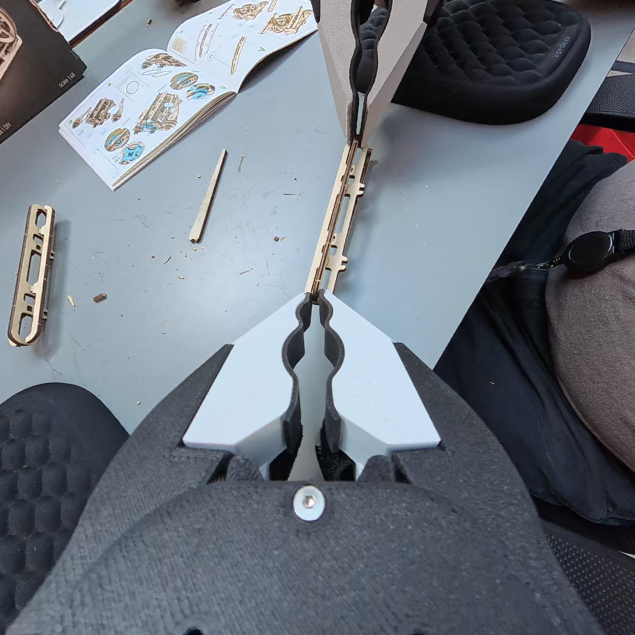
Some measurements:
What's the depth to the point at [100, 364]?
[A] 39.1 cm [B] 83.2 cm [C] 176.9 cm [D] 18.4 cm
D
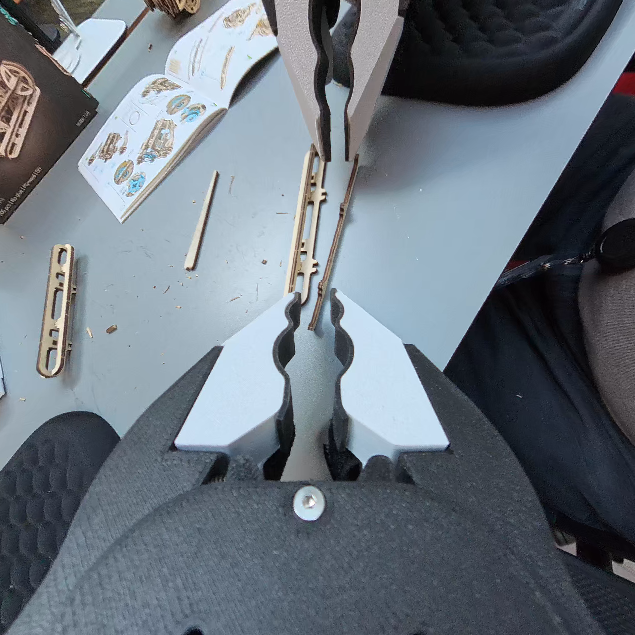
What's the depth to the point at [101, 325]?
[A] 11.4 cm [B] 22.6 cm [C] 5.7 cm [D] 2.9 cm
B
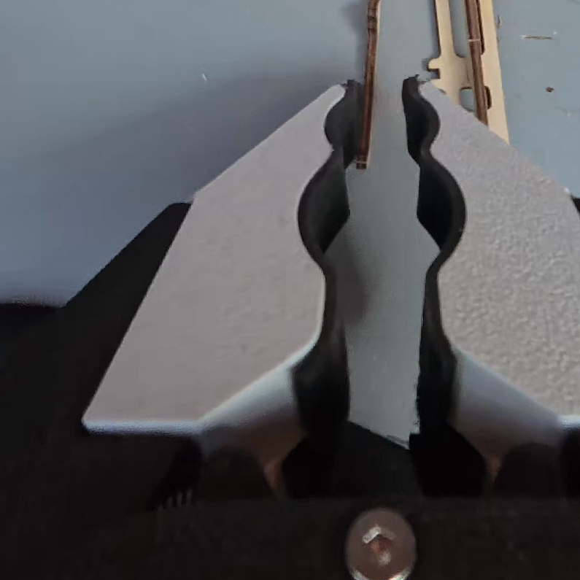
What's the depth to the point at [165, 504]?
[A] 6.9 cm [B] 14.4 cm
A
